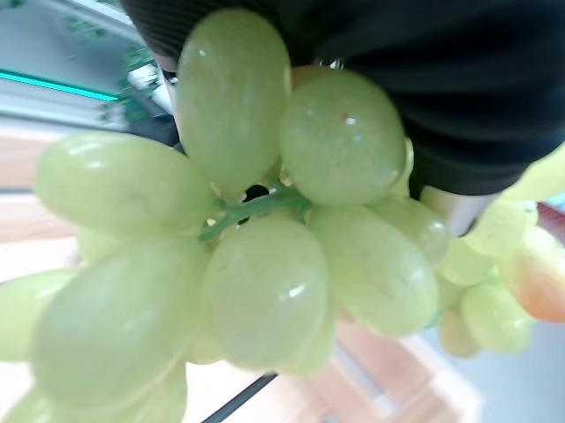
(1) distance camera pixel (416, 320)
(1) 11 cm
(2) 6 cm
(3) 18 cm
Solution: 2
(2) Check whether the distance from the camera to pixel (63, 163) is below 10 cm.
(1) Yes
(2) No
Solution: 1
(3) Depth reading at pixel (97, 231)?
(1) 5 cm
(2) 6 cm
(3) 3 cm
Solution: 2
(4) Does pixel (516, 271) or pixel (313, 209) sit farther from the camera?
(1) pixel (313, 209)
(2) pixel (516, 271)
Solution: 2
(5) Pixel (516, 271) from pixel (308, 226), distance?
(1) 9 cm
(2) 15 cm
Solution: 1
